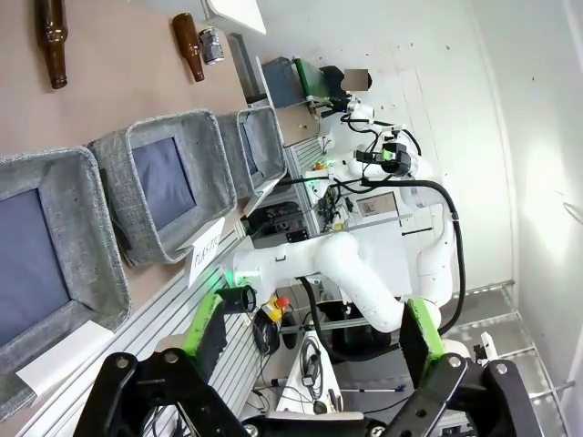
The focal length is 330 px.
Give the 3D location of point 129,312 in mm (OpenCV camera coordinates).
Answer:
(-208, 115, 380)

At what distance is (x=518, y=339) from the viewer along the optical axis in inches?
121.07

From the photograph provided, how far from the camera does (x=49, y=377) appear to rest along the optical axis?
0.813 feet

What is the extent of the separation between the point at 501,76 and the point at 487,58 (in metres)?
0.25

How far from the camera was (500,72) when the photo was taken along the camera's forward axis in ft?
8.40

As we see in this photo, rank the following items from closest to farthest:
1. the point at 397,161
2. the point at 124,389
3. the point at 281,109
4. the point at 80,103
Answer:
the point at 124,389 < the point at 80,103 < the point at 397,161 < the point at 281,109

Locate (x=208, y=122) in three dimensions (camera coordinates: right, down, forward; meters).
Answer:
(-0.173, -0.210, 0.652)

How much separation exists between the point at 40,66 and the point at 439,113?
133.25 inches

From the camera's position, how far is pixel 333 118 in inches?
124.65

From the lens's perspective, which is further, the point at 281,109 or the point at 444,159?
the point at 444,159

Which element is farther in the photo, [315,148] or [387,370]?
[387,370]

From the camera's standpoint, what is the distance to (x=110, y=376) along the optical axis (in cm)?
8.0

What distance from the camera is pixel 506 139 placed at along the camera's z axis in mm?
2888

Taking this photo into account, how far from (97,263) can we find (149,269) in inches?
6.67

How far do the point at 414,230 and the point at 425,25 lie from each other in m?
2.09

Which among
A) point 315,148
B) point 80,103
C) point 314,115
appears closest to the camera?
point 80,103

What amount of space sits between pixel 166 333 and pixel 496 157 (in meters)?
3.50

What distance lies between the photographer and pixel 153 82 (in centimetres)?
62.9

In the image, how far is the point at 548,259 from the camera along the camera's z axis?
2542 mm

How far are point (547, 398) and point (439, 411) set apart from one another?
12.646 feet

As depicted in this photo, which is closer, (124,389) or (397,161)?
(124,389)

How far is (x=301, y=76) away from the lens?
2.01 meters

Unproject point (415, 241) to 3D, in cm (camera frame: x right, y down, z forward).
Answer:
(126.6, 18.6, 320.1)
